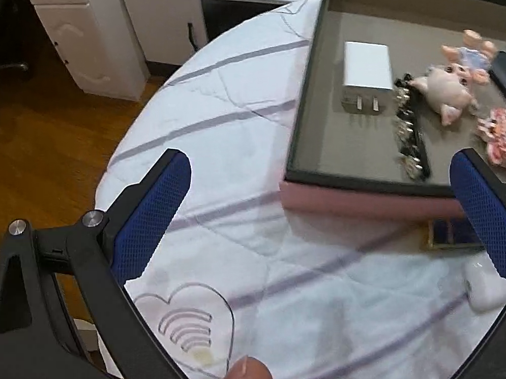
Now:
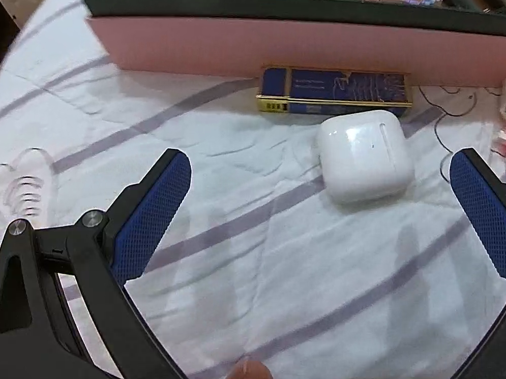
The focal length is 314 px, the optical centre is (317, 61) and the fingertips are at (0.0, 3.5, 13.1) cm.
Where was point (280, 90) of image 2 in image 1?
[445, 239]
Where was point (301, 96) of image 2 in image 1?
[461, 242]
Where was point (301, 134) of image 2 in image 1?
[453, 265]
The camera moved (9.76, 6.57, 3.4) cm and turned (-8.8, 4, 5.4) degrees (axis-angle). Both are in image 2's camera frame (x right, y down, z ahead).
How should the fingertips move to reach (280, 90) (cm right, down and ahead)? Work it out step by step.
Match in image 1: (445, 239)
Lens distortion: too large to triangulate
Estimated depth ≈ 15.5 cm
Right of the camera = (x − centre x) × depth / focal length = (280 − 317) × 15.5 / 314 = -1.8 cm
Down from the camera = (y − centre y) × depth / focal length = (90 − 61) × 15.5 / 314 = 1.4 cm
Offset = (right, down, depth) − fingertips = (-1.8, 1.4, 15.5) − (0.0, 3.5, 13.1) = (-1.8, -2.1, 2.4) cm
Would the fingertips close on that exact spot? no
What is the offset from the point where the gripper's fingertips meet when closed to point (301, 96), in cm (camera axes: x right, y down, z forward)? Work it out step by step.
Match in image 1: (461, 242)
Lens distortion: too large to triangulate
Estimated depth ≈ 15.4 cm
Right of the camera = (x − centre x) × depth / focal length = (301 − 317) × 15.4 / 314 = -0.8 cm
Down from the camera = (y − centre y) × depth / focal length = (96 − 61) × 15.4 / 314 = 1.7 cm
Offset = (right, down, depth) − fingertips = (-0.8, 1.7, 15.4) − (0.0, 3.5, 13.1) = (-0.8, -1.8, 2.3) cm
Would the fingertips close on that exact spot? no
